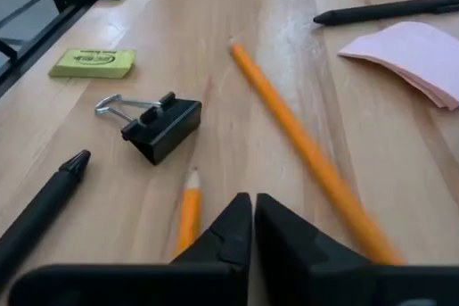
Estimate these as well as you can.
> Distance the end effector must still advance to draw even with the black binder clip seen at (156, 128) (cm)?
2.7 cm
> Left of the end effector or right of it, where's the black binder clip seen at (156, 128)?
left
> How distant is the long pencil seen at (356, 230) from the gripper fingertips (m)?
0.040 m
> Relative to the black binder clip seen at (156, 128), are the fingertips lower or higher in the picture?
lower
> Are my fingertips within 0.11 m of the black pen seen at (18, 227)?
yes
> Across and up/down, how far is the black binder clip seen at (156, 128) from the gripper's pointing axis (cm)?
left: 4.0 cm, then up: 2.2 cm
